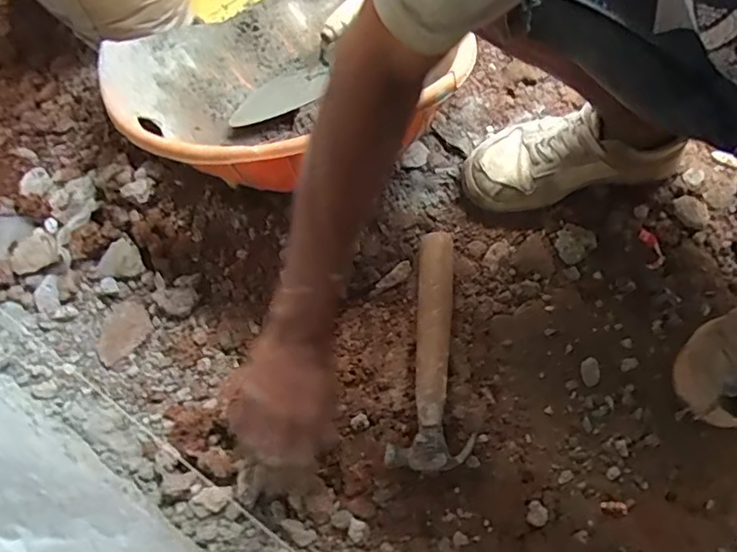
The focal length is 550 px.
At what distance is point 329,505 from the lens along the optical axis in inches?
22.86

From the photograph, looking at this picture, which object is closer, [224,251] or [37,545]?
[37,545]

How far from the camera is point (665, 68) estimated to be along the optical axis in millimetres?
470

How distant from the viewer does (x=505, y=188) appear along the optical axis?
0.66 metres

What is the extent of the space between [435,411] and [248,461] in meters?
0.21

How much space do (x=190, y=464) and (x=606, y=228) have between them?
1.812ft

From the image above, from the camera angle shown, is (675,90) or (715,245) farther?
(715,245)

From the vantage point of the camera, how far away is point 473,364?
25.18 inches

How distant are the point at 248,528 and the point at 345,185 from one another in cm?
39.6

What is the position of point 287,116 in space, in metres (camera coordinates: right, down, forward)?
(-0.101, -0.200, 0.691)

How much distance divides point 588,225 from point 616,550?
0.36m

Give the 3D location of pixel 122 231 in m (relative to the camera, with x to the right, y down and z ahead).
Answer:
(-0.303, -0.054, 0.683)

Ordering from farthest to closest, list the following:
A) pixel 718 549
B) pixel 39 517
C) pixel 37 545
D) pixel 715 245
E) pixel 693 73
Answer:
pixel 715 245
pixel 718 549
pixel 693 73
pixel 39 517
pixel 37 545

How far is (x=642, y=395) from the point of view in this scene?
2.005 feet

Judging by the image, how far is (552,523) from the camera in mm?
574

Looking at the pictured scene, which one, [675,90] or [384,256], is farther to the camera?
[384,256]

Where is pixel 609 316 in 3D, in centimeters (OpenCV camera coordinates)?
(28.3, 4.8, 64.9)

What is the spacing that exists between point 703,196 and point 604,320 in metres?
0.21

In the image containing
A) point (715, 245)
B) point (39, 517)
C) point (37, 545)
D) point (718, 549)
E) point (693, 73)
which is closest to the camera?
point (37, 545)

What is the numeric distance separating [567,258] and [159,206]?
1.681 feet

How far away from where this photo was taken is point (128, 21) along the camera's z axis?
0.74 meters

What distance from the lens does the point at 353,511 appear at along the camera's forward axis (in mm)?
579

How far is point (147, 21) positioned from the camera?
29.66 inches
